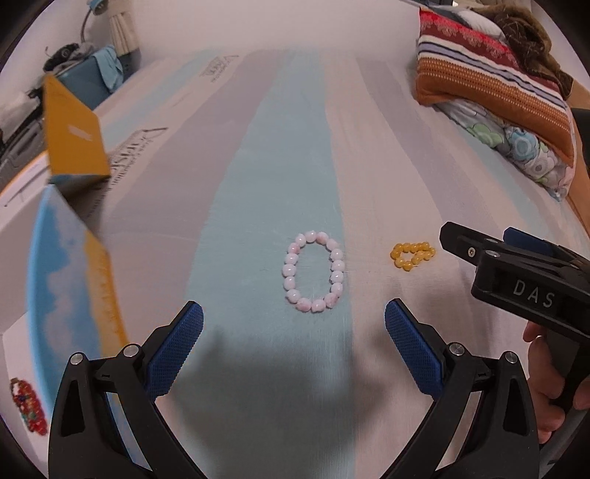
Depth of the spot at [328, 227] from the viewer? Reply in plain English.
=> Roughly 0.236 meters.
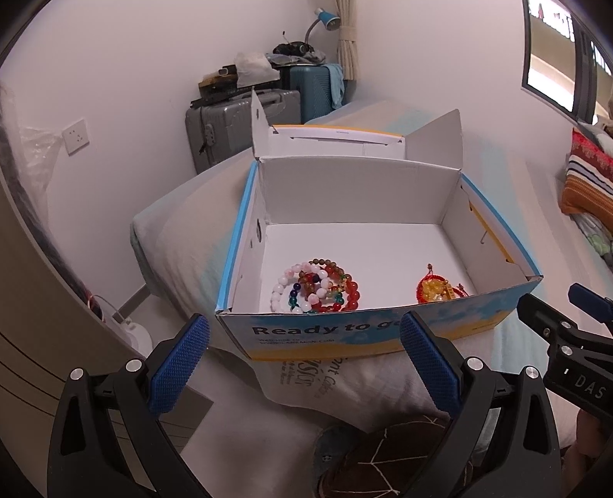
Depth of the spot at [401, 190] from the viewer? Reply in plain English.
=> Roughly 0.347 meters.
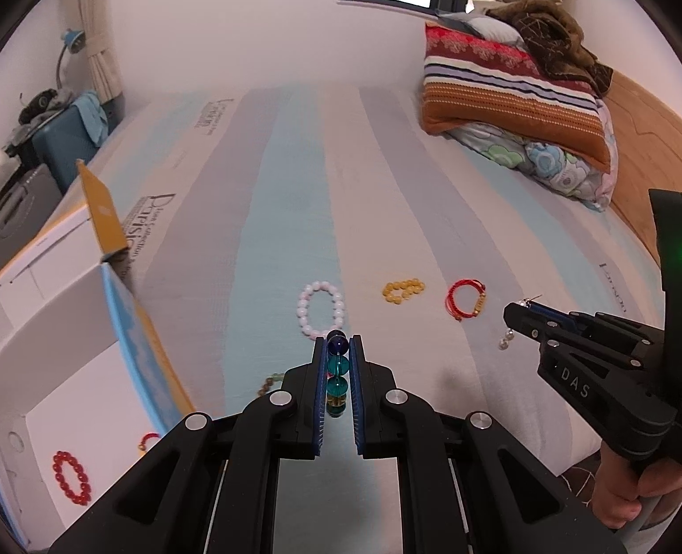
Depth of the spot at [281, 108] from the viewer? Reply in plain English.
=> Roughly 0.761 meters.
